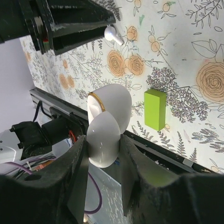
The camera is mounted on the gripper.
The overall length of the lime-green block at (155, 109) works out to 5.2 cm.
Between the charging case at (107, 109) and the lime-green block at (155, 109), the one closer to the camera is the charging case.
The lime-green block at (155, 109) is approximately 2.7 cm in width.
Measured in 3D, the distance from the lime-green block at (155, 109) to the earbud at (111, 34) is 11.7 cm.
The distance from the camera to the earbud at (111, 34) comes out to 27.1 cm.
